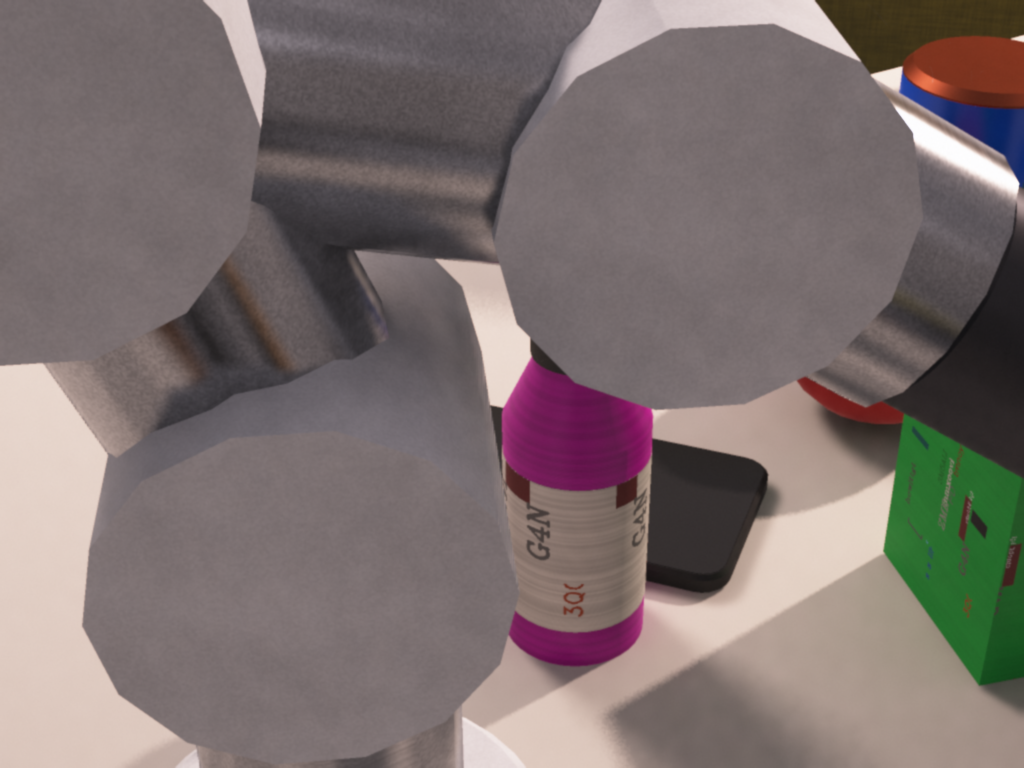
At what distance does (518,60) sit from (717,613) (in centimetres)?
28.9

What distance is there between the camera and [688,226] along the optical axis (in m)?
0.316

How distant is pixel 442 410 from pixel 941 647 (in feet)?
0.900

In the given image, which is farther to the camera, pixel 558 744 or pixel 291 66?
pixel 558 744

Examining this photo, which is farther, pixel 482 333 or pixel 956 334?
pixel 482 333

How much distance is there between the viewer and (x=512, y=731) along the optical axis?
50.0 centimetres

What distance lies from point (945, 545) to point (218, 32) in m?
0.349

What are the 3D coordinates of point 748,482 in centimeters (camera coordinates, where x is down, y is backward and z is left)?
(3.7, -59.6, -8.9)

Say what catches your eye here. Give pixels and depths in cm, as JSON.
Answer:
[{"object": "bottle", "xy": [575, 515], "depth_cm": 49.1}]

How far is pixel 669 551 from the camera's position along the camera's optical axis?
56.2 cm

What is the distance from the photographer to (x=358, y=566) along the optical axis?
312 millimetres

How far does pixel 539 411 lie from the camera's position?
0.481m

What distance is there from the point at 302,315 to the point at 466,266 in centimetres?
45.1

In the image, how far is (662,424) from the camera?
25.35 inches

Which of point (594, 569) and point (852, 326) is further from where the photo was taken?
point (594, 569)

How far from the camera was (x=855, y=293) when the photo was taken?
328mm

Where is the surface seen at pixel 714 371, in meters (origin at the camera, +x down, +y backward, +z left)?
(-0.003, -0.335, -0.043)

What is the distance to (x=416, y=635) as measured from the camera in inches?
12.74
